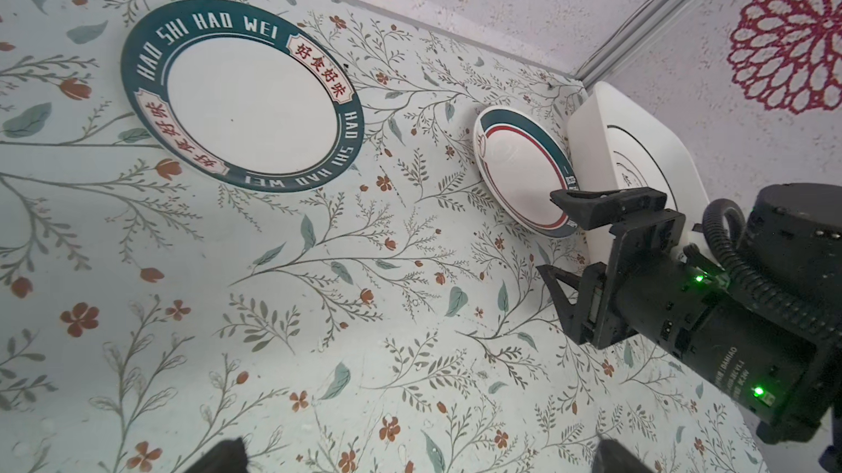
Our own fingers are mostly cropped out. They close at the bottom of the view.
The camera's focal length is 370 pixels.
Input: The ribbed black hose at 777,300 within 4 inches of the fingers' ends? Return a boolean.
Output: False
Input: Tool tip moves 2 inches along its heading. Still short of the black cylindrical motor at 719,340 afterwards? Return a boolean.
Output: True
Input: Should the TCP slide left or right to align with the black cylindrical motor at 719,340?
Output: Easy: right.
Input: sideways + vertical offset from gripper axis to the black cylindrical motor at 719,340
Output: You'd move 6.6 inches right and 1.9 inches down.
